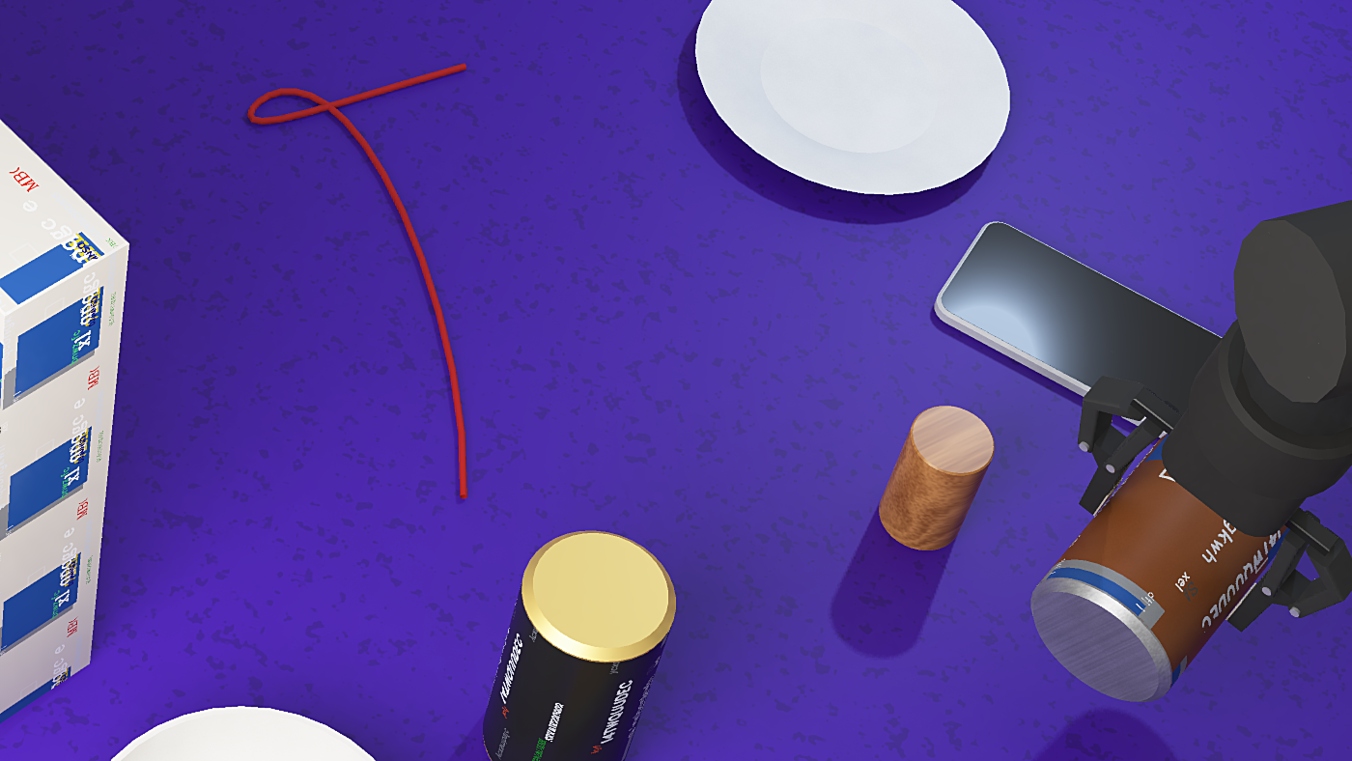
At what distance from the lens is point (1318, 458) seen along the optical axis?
1279mm

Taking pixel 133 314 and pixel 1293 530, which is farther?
pixel 133 314

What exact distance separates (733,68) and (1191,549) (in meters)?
0.43

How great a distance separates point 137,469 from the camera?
1.49 meters

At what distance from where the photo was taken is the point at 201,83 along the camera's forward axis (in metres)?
1.65

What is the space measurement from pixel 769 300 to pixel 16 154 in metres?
0.51

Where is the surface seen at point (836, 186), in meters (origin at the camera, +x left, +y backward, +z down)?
(-0.083, -1.668, -0.100)

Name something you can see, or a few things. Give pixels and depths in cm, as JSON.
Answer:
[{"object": "plate", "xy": [856, 88], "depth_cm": 172.9}]

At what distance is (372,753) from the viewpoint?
1.43 meters

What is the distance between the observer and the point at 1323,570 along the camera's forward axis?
136.1 centimetres

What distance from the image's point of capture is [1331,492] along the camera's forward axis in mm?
1625

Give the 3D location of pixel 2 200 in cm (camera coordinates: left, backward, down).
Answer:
(25.1, -119.8, -6.7)

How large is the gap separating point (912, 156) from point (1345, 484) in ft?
0.93

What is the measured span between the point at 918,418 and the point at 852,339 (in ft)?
0.38

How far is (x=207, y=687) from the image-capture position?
142.9 centimetres

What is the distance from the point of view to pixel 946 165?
5.560 ft

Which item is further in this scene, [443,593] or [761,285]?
[761,285]

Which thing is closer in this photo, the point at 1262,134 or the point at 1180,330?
the point at 1180,330
